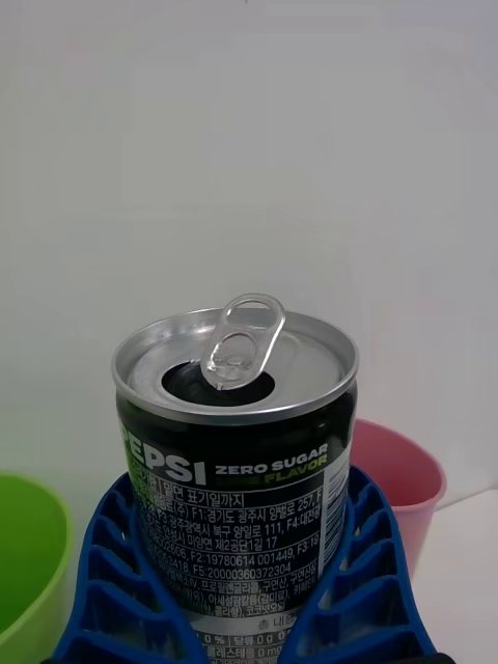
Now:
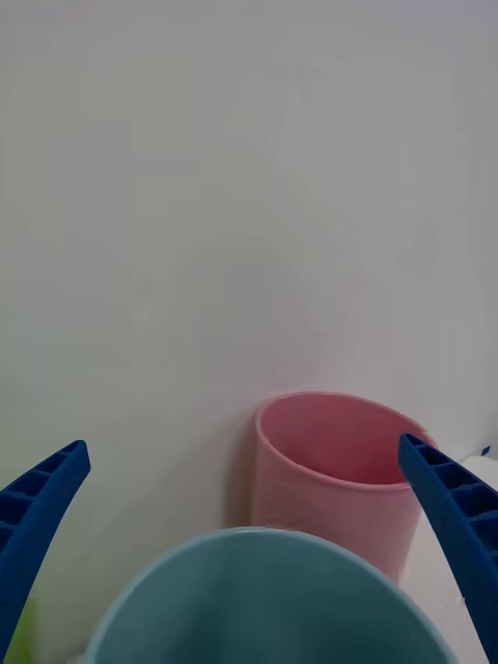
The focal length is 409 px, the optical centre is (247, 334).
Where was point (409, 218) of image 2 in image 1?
[427, 250]
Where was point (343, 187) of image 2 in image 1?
[363, 221]
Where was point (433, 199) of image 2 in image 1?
[451, 233]
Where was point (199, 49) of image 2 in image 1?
[234, 101]
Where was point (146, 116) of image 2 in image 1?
[185, 159]
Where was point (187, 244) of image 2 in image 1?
[215, 271]
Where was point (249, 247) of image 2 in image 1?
[272, 275]
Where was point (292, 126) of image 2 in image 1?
[315, 166]
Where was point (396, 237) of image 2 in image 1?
[415, 268]
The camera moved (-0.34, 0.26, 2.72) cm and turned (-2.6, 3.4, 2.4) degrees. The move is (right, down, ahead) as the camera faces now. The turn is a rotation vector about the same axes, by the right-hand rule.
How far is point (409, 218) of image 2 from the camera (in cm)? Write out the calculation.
Match in image 1: (427, 250)
Lens distortion: small
Without the rotation = (427, 250) rotated by (2.6, -3.4, -2.4) degrees = (397, 226)
Parallax in x = 397 − 409 = -12 px
Pixels from centre = 397 − 247 = 150 px
Depth = (focal length × move right − pixels from centre × move ahead) ÷ parallax = (409 × (-0.34) − 150 × 2.72) ÷ (-12) = (-139.06 − 408) ÷ (-12) = -547.06 ÷ (-12) = 45.6 cm
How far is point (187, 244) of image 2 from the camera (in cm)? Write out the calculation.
Match in image 1: (215, 271)
Lens distortion: small
Without the rotation = (215, 271) rotated by (2.6, -3.4, -2.4) degrees = (187, 253)
Parallax in y = 253 − 244 = 9 px, too small to triangulate
Depth by eye ≈ 31.9 cm
